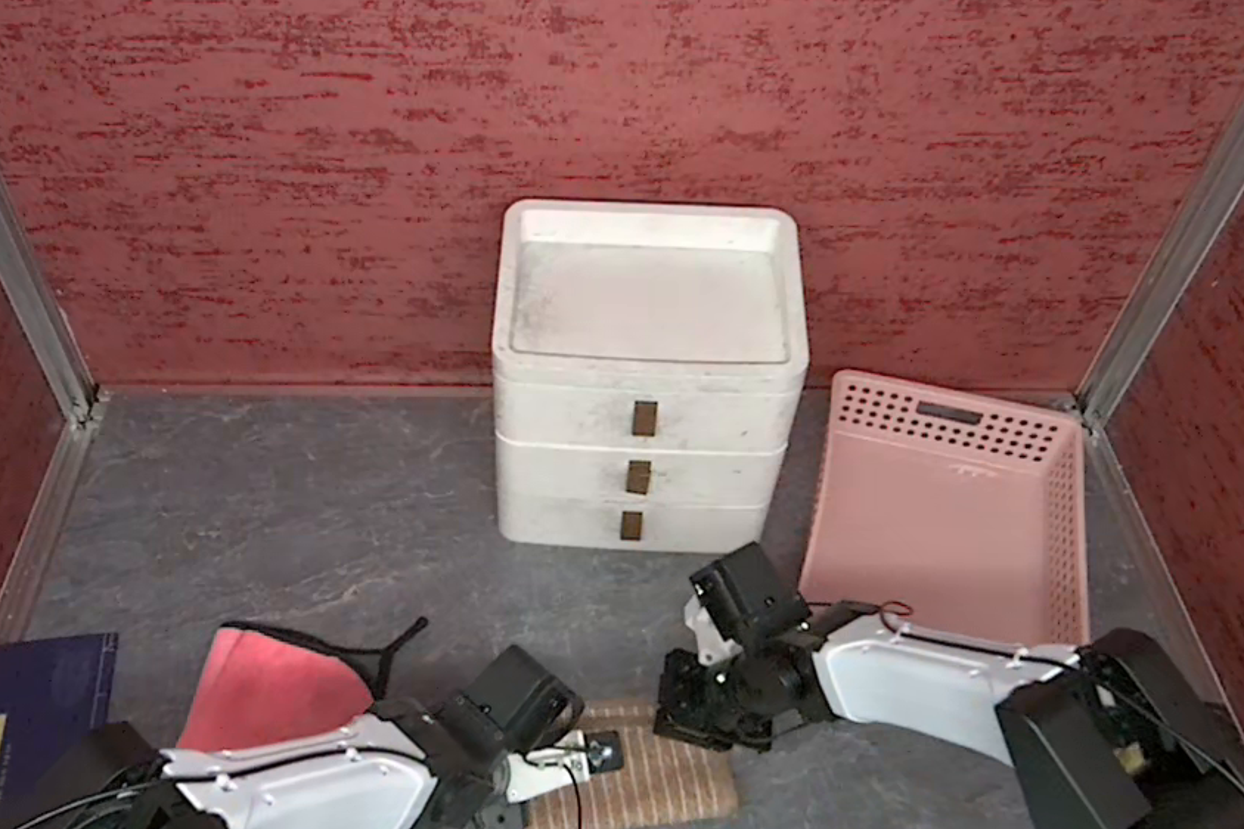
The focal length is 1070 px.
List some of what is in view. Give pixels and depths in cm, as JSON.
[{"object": "white three-drawer storage box", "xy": [651, 362], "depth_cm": 91.6}]
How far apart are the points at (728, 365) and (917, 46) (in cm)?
33.4
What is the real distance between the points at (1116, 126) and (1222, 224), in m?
0.161
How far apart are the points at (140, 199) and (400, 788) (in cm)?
72.9
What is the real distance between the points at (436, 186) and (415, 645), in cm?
45.0
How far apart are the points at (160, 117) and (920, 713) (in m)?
0.841
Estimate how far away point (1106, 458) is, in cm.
124.9
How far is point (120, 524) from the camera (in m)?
1.119
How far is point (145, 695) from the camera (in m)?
0.995
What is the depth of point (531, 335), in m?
0.951
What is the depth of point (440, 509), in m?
1.130
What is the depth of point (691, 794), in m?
0.906
